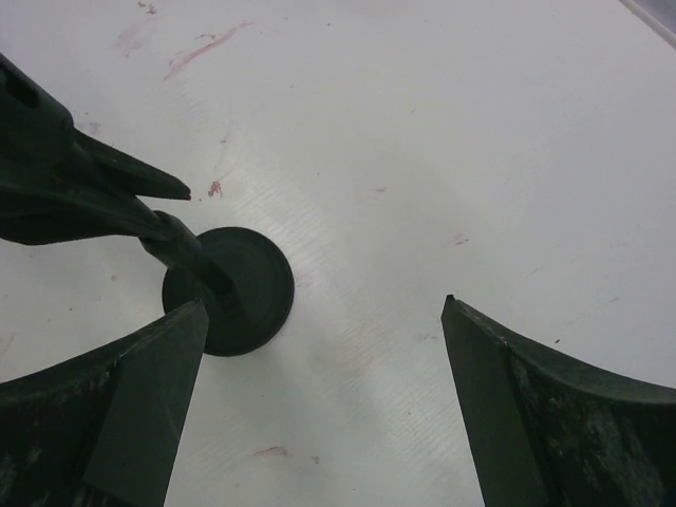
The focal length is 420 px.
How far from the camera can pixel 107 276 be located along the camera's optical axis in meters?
0.36

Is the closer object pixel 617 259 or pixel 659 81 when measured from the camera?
pixel 617 259

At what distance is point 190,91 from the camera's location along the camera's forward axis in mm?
413

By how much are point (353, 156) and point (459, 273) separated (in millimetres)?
145

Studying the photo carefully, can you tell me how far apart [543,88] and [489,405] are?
405 millimetres

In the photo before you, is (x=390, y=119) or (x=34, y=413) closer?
(x=34, y=413)

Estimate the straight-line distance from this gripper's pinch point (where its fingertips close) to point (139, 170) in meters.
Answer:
0.09

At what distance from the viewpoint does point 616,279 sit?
35.6 centimetres

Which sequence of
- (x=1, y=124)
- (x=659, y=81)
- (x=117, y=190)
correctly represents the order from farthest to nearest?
(x=659, y=81) > (x=117, y=190) > (x=1, y=124)

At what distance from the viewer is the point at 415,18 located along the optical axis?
1.435 ft

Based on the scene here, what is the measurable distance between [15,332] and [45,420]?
1.183 feet

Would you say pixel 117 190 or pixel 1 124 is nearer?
pixel 1 124

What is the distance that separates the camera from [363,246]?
0.37 meters

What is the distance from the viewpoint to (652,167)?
386 mm

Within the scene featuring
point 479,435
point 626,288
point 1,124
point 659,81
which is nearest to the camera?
point 479,435

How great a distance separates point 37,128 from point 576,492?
18.7cm

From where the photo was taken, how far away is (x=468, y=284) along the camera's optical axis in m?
0.35

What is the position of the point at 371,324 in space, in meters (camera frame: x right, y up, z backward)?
(0.025, -0.058, -0.346)

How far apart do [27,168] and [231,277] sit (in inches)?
8.14

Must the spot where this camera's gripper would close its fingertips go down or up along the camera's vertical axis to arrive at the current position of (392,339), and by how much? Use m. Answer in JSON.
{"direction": "down", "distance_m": 0.050}

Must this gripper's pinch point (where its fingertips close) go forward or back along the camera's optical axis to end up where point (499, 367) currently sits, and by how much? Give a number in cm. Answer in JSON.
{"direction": "back", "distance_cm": 5.2}

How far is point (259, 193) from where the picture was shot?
381 mm

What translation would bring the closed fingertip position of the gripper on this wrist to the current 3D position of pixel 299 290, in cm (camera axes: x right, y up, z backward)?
(-2.9, -1.0, -20.6)

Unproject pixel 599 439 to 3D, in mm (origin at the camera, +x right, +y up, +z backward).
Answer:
(38, -27, -60)

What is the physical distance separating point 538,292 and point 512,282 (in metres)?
0.02

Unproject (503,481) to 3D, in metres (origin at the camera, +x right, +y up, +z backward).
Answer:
(0.038, -0.053, -0.097)

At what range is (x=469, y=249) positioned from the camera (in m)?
0.36
